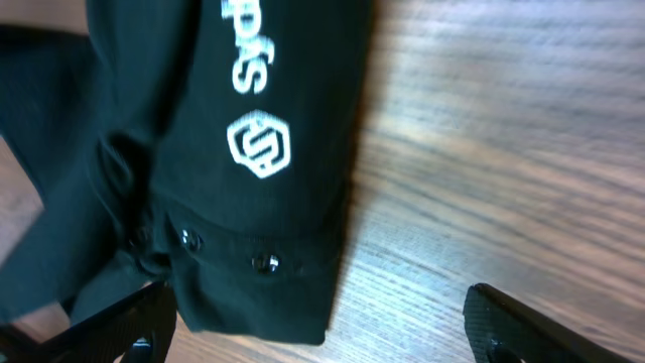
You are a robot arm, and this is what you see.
Tell me the distance between the camera and pixel <300, 131>.
=> 11.8 centimetres
Tell me the distance between the camera and pixel <444, 145>.
=> 15.5 centimetres
Tell me the distance between the camera and pixel <22, 208>.
=> 33.1 centimetres
